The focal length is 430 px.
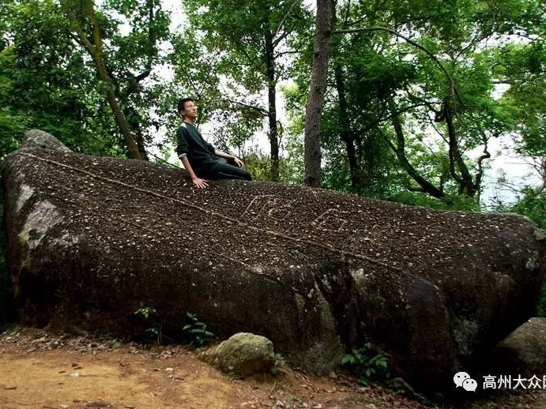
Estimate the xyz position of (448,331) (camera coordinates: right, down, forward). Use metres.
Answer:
(2.11, 1.53, 5.14)

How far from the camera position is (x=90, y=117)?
10.7 metres

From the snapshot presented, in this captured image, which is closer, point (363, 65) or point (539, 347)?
point (539, 347)

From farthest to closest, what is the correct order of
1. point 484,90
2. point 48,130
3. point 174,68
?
1. point 174,68
2. point 484,90
3. point 48,130

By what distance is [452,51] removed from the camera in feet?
45.8

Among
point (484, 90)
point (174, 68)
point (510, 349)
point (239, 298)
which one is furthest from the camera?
point (174, 68)

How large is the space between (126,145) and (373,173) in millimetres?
7459

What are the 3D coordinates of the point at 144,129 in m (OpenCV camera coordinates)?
(-3.89, -2.27, 12.92)

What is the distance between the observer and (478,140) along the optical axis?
15.4 m

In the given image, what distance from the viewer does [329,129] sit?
1351 centimetres

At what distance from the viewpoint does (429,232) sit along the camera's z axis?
19.5ft

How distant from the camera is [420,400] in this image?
4.90m

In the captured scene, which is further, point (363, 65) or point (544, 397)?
point (363, 65)

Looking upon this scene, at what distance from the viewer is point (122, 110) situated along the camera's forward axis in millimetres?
12066

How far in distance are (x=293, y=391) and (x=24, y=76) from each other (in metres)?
8.88

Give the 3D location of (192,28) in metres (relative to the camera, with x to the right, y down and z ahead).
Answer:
(-2.83, -6.17, 14.92)

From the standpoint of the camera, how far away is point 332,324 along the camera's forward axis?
514 centimetres

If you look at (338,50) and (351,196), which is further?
(338,50)

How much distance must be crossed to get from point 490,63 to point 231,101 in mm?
8283

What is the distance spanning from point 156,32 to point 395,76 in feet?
23.7

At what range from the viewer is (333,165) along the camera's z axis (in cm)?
1416

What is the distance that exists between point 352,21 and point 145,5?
21.7 feet

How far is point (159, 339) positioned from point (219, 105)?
35.9 ft
